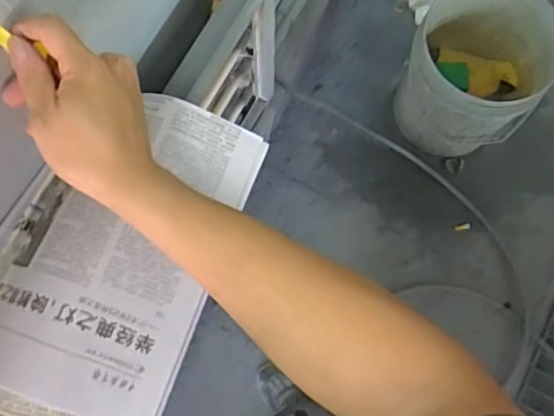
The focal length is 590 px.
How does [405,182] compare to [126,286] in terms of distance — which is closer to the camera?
[126,286]

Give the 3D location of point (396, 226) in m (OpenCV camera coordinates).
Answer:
(0.293, 0.043, 1.482)

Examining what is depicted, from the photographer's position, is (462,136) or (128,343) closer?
(128,343)

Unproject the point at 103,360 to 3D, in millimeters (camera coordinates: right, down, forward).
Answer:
(-140, 121, 475)

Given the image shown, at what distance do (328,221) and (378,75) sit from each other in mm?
416

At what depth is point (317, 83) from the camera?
1532 mm

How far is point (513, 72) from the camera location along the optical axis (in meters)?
1.384

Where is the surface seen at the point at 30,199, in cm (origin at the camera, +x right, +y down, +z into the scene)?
(-22.6, -0.9, 53.6)

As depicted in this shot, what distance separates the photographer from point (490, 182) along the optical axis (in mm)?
1492

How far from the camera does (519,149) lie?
1432mm

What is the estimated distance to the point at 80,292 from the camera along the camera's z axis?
1.562ft

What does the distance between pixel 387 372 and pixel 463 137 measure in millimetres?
1098

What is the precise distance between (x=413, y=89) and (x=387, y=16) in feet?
1.296

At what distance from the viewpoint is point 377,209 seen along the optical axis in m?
1.487

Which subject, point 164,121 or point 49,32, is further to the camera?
point 164,121

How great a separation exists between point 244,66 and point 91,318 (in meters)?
0.398

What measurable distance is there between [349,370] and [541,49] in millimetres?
1080

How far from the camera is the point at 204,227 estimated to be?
0.391m

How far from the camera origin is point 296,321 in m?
0.374

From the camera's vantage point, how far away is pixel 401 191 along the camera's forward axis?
4.952 feet

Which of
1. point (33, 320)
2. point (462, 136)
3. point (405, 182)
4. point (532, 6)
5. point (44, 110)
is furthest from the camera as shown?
point (405, 182)

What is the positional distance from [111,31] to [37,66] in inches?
6.31

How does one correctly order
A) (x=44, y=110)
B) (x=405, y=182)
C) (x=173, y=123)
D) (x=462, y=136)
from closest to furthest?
(x=44, y=110) < (x=173, y=123) < (x=462, y=136) < (x=405, y=182)
